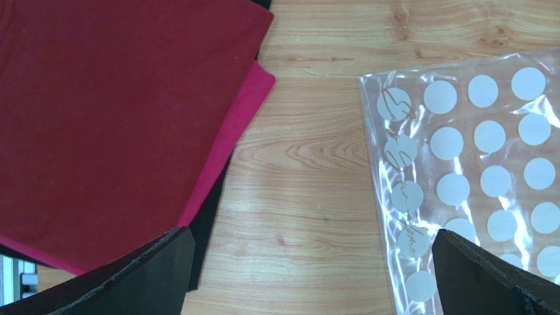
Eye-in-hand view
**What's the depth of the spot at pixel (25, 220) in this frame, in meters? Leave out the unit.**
0.351

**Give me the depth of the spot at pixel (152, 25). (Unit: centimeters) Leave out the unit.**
35.5

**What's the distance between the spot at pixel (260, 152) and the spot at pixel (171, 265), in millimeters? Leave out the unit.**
264

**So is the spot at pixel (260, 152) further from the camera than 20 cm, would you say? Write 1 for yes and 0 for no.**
1

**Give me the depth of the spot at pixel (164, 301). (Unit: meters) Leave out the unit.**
0.121

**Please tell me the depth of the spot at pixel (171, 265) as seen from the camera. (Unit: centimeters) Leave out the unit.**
12.8

